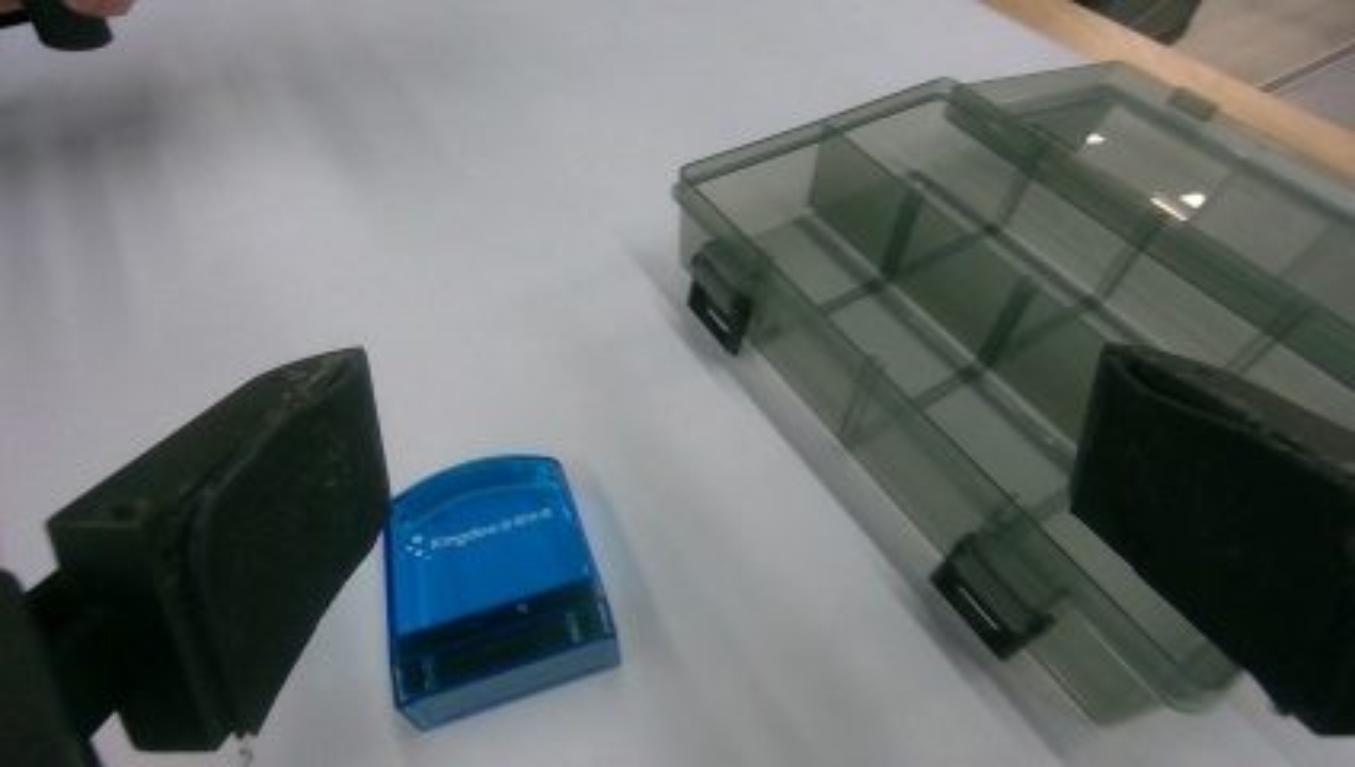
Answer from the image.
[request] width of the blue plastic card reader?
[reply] 48 millimetres.
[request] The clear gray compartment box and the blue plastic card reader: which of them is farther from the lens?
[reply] The clear gray compartment box.
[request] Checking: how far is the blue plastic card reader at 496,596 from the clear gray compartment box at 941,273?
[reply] 174 millimetres.
